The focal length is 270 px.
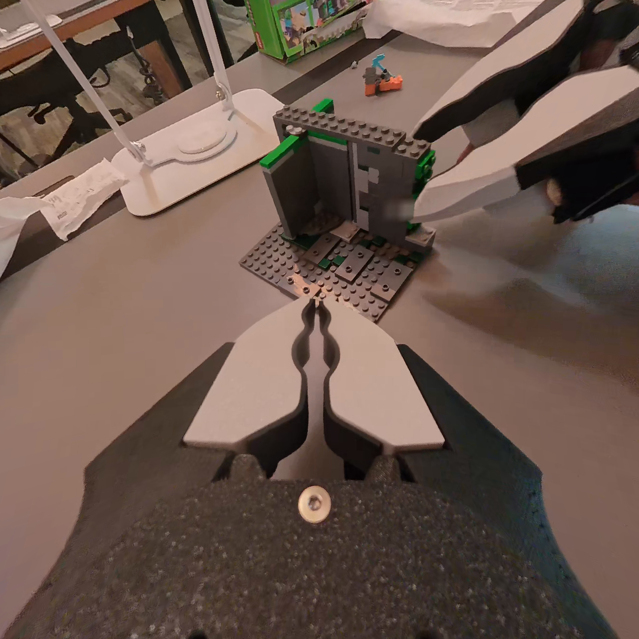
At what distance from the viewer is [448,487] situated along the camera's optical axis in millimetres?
56

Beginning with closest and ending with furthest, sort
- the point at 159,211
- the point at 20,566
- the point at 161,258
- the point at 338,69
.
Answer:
the point at 20,566
the point at 161,258
the point at 159,211
the point at 338,69

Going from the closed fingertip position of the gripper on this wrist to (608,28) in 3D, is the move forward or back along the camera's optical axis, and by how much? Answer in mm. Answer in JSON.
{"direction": "back", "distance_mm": 27}

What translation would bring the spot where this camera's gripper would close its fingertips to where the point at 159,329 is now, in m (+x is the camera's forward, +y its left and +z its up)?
(0.072, 0.128, -0.017)

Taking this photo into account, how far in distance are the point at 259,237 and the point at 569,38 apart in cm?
21.6

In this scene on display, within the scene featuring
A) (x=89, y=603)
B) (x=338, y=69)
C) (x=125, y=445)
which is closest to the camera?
(x=89, y=603)

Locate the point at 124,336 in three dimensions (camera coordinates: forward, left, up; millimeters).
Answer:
(218, 158, -14)

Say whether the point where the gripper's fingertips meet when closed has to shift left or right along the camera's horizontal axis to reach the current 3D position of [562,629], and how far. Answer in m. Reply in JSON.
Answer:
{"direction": "right", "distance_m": 0.035}

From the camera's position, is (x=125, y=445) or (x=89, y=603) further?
(x=125, y=445)

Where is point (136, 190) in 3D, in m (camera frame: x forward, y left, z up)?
(0.305, 0.208, 0.147)

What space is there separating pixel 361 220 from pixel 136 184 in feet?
0.907

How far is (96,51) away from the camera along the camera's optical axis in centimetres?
108.9

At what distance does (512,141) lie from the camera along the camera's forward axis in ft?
0.388

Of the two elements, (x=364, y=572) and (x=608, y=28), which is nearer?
(x=364, y=572)

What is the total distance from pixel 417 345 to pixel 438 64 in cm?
38.6

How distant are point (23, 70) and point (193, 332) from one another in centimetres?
165.7

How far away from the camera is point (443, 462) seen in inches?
2.37

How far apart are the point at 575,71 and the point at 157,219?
0.334m

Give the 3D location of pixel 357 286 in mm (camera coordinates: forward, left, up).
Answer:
(203, -29, 25)

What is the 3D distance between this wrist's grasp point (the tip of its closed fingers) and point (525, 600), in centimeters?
12.0

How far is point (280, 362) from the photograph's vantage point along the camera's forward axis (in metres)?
0.086

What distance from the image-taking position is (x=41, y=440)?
0.186m

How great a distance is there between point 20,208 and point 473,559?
41.5cm

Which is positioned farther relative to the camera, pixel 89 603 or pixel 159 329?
pixel 159 329

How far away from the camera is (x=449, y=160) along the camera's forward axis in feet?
0.831

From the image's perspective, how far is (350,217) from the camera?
0.726ft

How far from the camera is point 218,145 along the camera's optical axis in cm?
31.6
